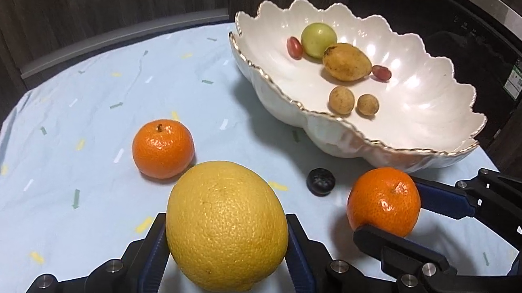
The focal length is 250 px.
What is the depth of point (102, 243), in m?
0.149
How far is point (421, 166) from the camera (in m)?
0.129
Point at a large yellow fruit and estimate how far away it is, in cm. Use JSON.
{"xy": [225, 219], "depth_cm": 8.6}
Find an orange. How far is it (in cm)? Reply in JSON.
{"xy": [385, 197], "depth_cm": 10.9}
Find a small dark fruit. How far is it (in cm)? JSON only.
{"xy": [320, 181], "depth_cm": 17.5}
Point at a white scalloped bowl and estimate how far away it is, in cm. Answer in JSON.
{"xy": [425, 122], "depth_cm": 21.5}
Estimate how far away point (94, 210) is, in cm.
16.6
